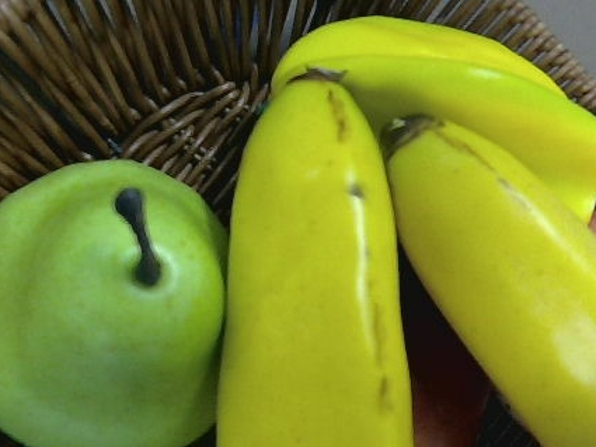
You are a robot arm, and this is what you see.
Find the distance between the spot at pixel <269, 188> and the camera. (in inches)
Depth: 5.4 inches.
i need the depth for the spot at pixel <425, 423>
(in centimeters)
It's 17.1 centimeters away.
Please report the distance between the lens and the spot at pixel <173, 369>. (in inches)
Close to 5.1 inches.
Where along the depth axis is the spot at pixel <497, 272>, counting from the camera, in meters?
That's 0.143 meters.
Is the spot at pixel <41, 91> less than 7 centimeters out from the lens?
no
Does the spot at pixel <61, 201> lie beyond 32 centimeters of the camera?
no
